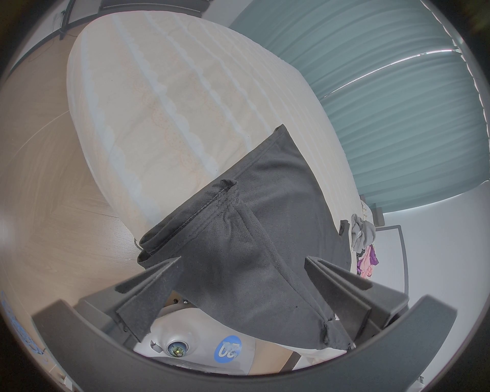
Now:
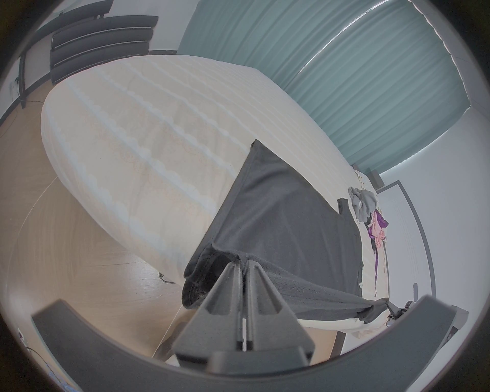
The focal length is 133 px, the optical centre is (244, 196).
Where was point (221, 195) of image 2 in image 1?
[228, 162]
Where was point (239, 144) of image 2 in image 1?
[263, 122]
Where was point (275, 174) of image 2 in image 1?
[291, 167]
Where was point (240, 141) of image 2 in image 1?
[266, 120]
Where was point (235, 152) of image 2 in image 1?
[257, 127]
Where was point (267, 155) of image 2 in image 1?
[289, 145]
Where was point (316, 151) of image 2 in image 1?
[334, 166]
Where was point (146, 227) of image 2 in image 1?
[126, 164]
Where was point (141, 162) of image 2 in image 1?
[152, 95]
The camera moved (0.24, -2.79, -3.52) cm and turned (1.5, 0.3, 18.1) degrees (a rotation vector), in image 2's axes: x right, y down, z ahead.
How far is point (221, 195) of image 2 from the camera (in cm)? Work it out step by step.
Same point in image 1: (228, 162)
Lens distortion: small
Corrected for the turn = (228, 162) rotated by (-1.5, -0.3, -18.1) degrees = (218, 172)
Shift in y = 172 - 195 = -23 px
Pixels from centre = 172 - 196 = -24 px
Depth = (focal length * move down - pixels from centre * move ahead) / shift = (133 * (-2.79) - (-24) * (-3.52)) / (-23) = (-371.07 - 84.48) / (-23) = -455.55 / (-23) = 19.8 cm
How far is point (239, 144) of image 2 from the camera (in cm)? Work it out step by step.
Same point in image 1: (263, 122)
Lens distortion: too large to triangulate
Estimated depth ≈ 26.8 cm
